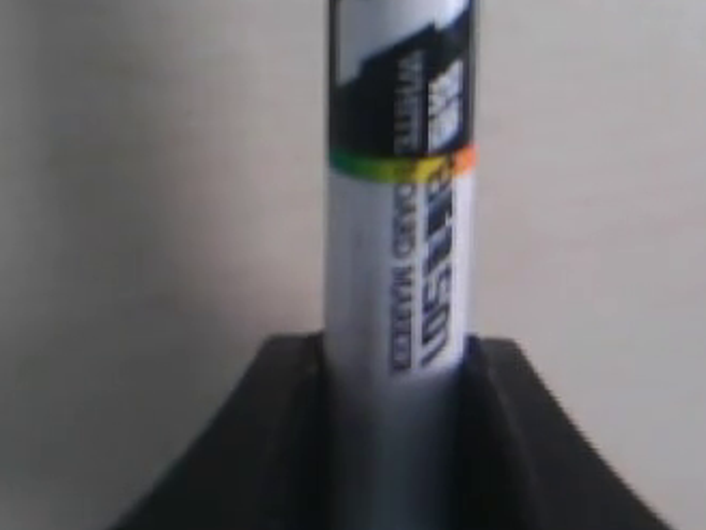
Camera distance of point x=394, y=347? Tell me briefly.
Close to 10.0 centimetres.
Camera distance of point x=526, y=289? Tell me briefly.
Close to 14.2 centimetres.
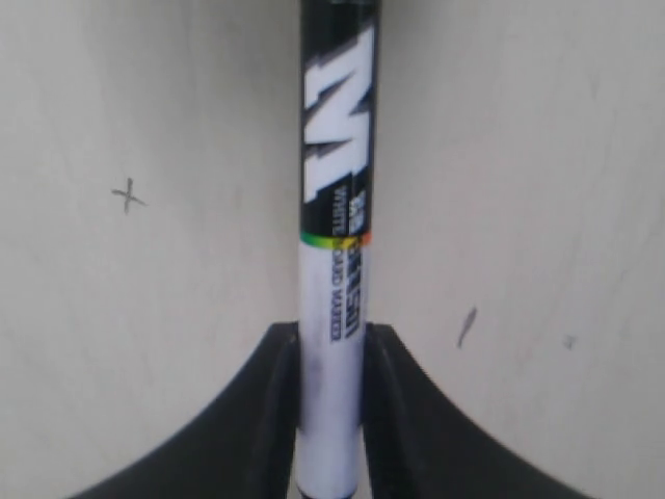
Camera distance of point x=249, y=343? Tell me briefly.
Close to 15.8 centimetres.
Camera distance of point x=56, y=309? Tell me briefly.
Close to 15.4 centimetres.
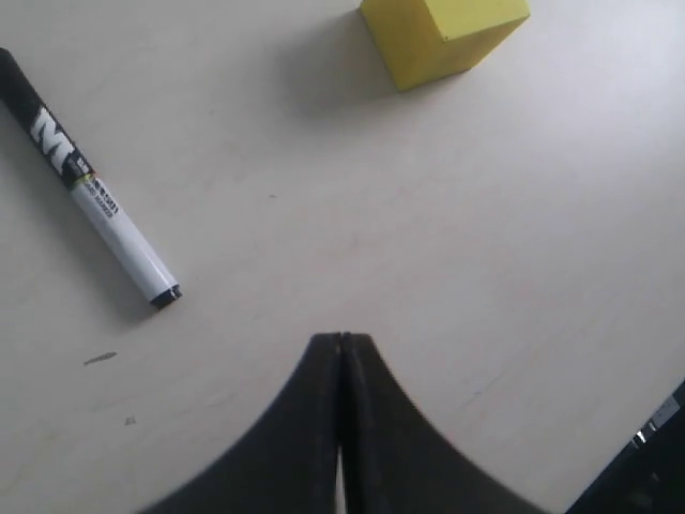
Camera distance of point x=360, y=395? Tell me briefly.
Close to 8.9 centimetres.
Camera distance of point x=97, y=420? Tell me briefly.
Close to 24.3 centimetres.
